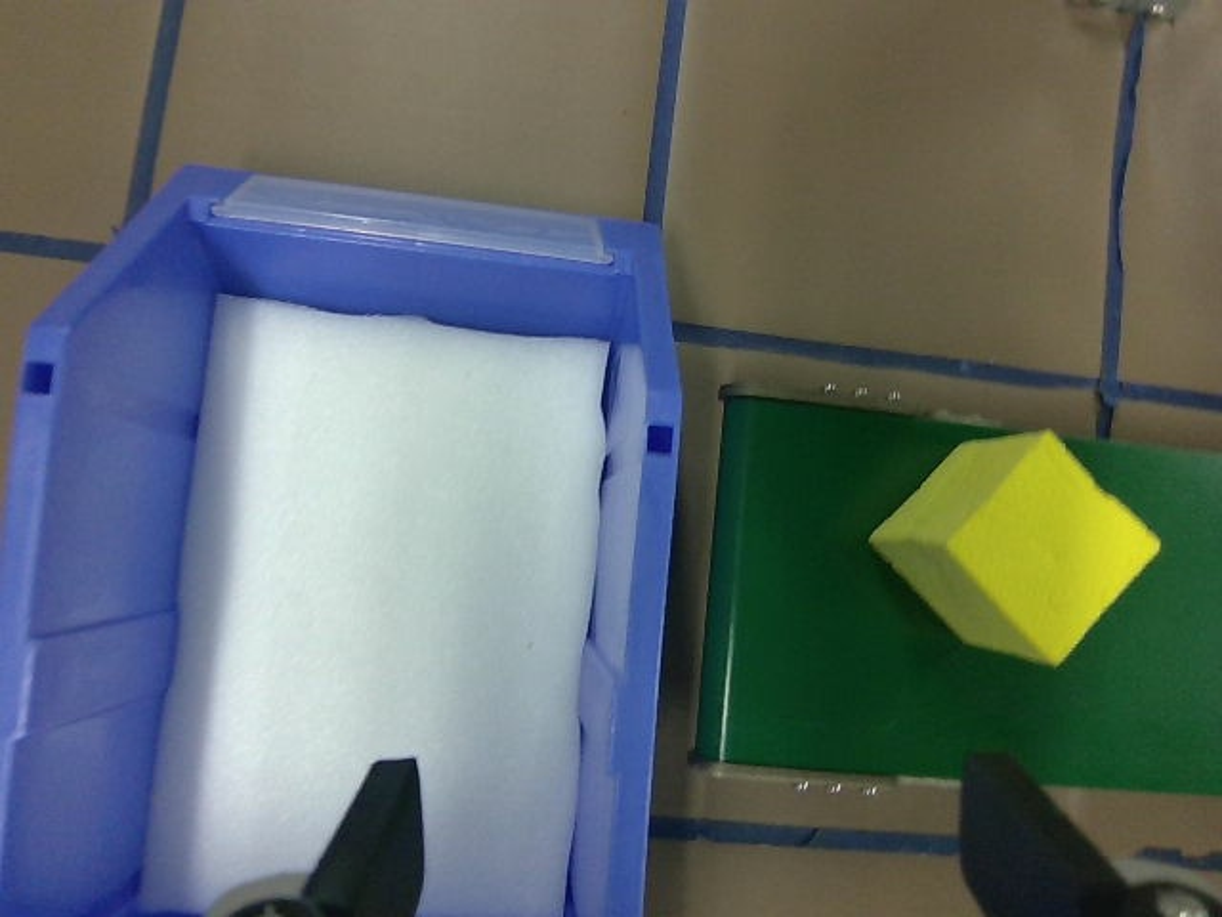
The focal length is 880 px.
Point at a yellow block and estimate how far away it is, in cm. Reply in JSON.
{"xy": [1018, 545], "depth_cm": 30.7}
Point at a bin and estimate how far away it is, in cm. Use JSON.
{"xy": [650, 631], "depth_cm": 27.8}
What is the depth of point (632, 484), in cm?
30.3
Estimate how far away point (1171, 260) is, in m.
0.462
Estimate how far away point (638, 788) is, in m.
0.274
